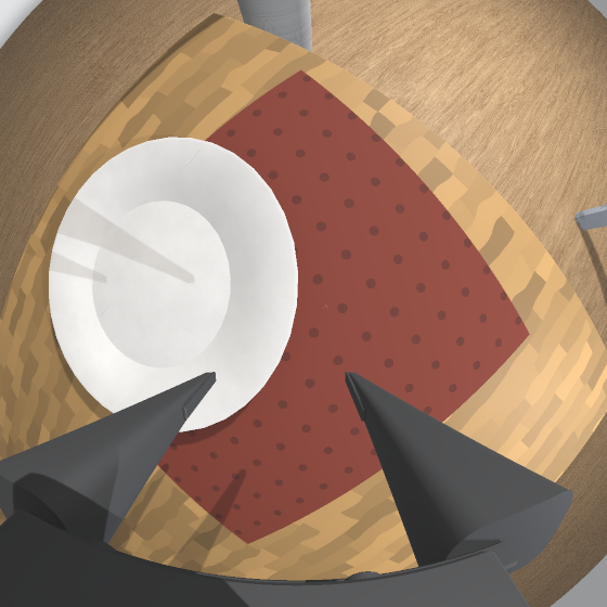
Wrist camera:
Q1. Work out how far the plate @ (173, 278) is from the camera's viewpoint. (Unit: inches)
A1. 8.3 inches

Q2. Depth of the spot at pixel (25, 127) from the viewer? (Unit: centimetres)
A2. 109.2 centimetres

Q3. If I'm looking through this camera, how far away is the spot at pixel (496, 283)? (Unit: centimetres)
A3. 20.2 centimetres

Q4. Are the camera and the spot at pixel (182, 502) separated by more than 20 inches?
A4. no

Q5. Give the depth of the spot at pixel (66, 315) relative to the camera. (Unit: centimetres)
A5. 20.7 centimetres

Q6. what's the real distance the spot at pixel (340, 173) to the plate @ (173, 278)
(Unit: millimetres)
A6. 148 millimetres

